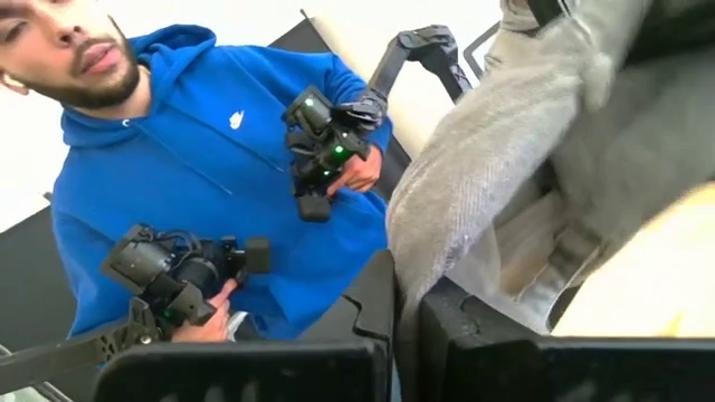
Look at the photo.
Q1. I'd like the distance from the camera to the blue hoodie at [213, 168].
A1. 0.682 meters

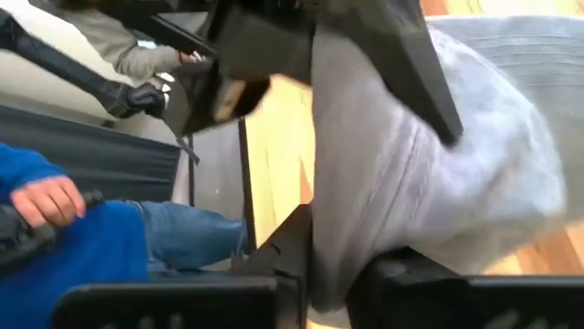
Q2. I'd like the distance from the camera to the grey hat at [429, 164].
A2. 0.078 meters

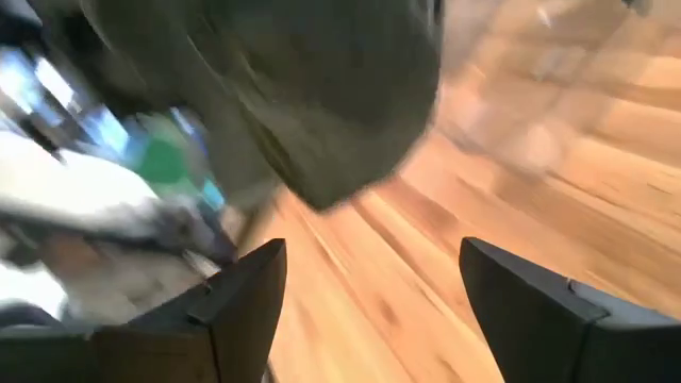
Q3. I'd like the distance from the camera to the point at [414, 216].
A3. 0.465 meters

